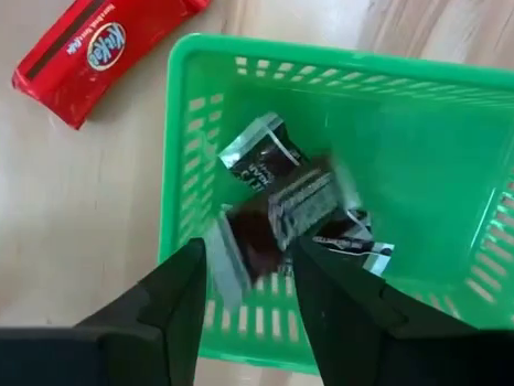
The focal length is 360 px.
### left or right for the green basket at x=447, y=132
right

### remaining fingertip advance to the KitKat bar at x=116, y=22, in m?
0.054 metres

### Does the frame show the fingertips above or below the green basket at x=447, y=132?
below

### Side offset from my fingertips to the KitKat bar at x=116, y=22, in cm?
left: 4.9 centimetres

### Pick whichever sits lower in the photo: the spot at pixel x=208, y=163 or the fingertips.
the fingertips

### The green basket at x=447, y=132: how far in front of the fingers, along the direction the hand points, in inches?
2.2 inches

